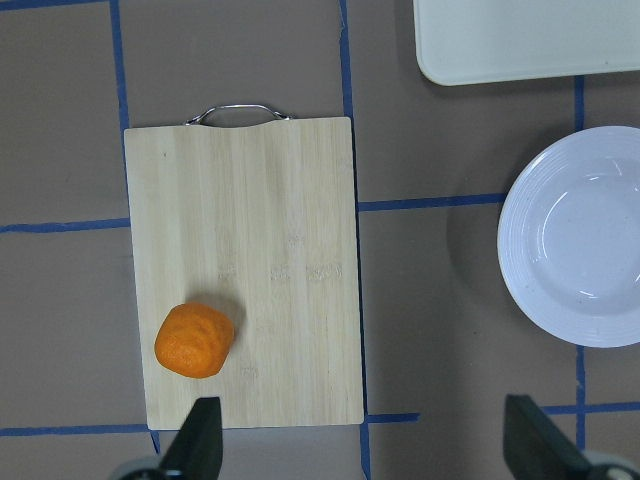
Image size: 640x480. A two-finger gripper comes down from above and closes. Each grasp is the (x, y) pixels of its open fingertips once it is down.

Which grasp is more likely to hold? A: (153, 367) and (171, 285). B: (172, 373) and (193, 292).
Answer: B

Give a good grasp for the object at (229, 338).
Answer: [[155, 322], [239, 353]]

